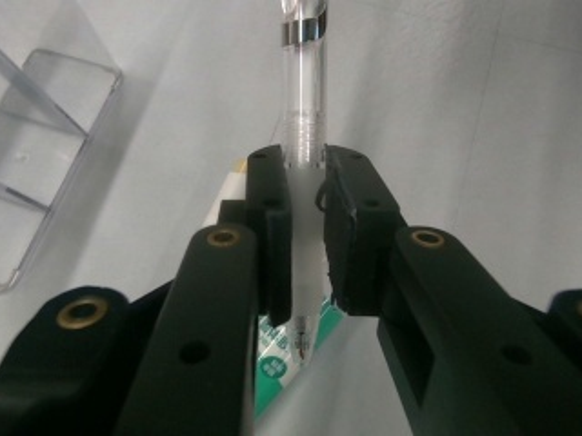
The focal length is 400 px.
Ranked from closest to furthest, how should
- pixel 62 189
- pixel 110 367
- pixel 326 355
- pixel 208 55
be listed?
pixel 110 367 → pixel 326 355 → pixel 62 189 → pixel 208 55

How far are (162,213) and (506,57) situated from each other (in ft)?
0.62

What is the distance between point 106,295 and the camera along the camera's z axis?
0.221 ft

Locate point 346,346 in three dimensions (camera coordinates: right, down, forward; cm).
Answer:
(2.3, 5.3, 16.4)

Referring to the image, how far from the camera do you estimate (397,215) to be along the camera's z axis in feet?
0.28

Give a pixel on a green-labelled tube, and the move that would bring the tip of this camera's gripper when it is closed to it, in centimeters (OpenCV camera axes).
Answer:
(280, 369), offset (-0.4, 5.9, 3.2)

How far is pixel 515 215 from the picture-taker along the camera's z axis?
0.18m

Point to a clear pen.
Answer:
[302,109]

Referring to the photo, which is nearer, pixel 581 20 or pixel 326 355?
pixel 326 355

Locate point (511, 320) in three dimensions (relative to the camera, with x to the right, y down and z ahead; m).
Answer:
(0.034, 0.016, 0.062)

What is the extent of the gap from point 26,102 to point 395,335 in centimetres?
17.0

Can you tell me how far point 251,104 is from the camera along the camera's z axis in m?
0.20

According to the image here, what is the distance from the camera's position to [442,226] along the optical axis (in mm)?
178

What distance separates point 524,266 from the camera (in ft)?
0.56

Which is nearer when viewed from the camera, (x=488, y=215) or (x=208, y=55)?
(x=488, y=215)

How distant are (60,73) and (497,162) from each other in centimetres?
22.4

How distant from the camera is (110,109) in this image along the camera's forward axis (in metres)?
0.20

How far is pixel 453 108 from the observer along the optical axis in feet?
0.64

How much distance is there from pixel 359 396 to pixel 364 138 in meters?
0.12
